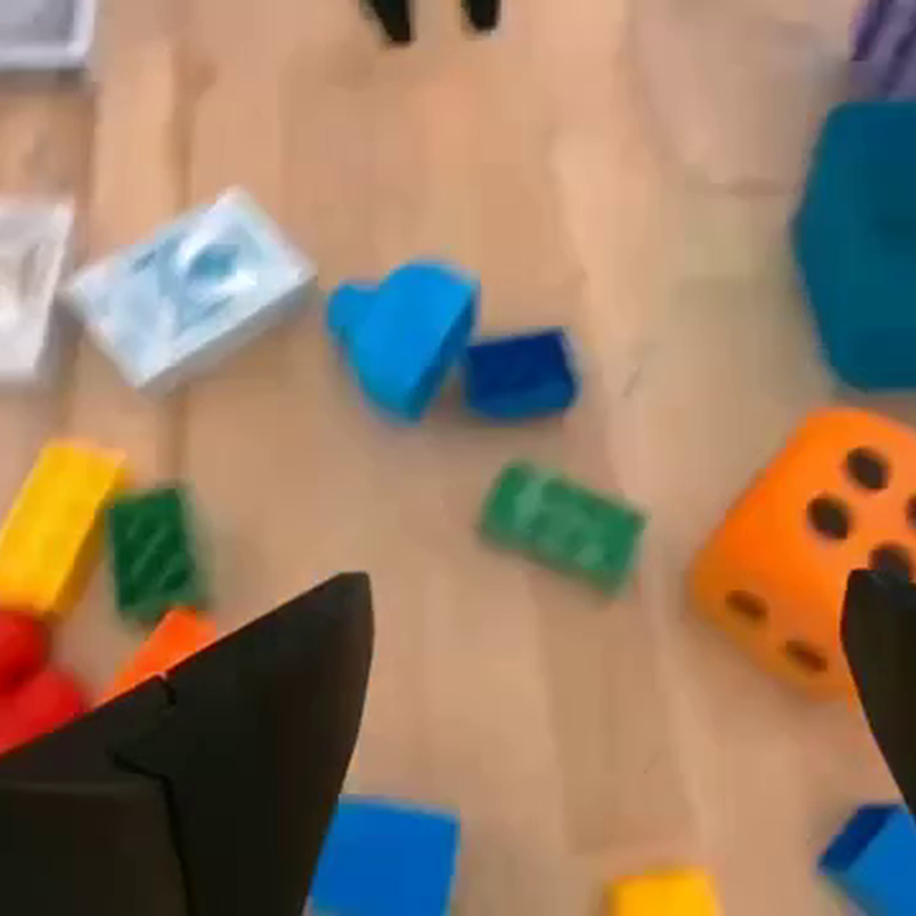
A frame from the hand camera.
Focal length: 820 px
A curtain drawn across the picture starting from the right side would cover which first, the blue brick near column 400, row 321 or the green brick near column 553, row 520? The green brick.
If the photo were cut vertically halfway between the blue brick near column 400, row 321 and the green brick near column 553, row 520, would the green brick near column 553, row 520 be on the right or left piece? Right.
